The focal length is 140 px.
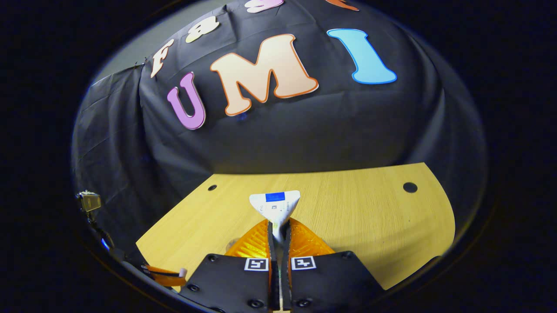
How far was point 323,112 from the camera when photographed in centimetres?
40.9

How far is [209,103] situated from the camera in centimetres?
49.5

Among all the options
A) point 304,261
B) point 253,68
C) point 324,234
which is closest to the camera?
point 304,261

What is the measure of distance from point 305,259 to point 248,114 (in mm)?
521

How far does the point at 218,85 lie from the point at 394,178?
0.75m

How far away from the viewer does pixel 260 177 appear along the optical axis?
0.63m

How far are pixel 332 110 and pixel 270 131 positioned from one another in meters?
0.24

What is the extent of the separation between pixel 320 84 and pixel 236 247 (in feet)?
1.55

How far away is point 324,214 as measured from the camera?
1.096ft

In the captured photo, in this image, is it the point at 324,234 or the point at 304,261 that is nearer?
the point at 304,261

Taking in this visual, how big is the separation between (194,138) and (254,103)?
401 mm

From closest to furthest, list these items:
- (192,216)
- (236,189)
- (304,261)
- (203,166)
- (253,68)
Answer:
(304,261) < (253,68) < (192,216) < (236,189) < (203,166)

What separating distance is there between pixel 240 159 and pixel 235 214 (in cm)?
29.8

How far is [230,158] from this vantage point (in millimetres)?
647

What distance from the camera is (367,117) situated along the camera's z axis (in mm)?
363

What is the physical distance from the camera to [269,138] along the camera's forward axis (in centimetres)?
52.7

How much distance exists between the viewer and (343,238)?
0.796ft

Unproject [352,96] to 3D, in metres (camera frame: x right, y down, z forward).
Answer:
(0.229, -0.224, 0.348)

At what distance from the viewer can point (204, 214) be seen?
1.493 feet

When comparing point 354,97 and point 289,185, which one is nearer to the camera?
point 354,97

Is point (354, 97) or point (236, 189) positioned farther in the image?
point (236, 189)

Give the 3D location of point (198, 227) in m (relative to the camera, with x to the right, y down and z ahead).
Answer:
(-0.290, 0.274, 0.383)

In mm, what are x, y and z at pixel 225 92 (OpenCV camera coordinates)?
(-210, -301, 457)
